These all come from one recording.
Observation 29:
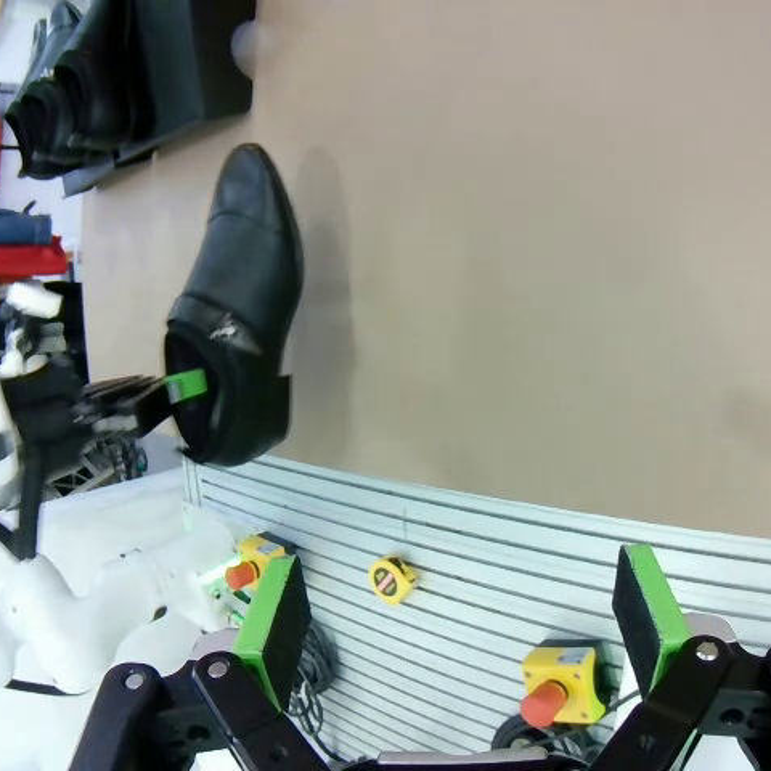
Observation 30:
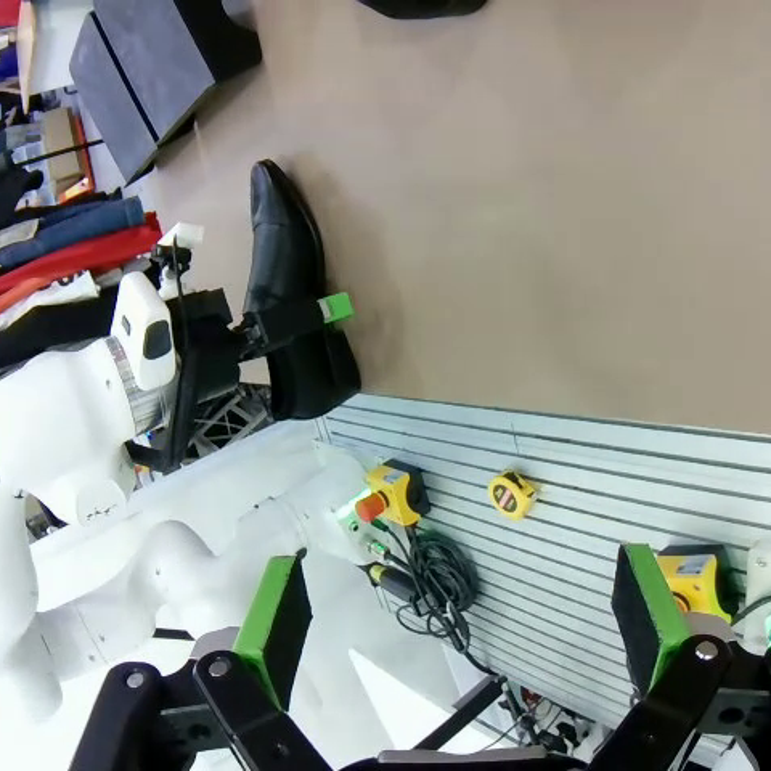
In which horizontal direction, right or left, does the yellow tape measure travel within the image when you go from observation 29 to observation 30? right
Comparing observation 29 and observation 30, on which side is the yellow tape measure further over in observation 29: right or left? left
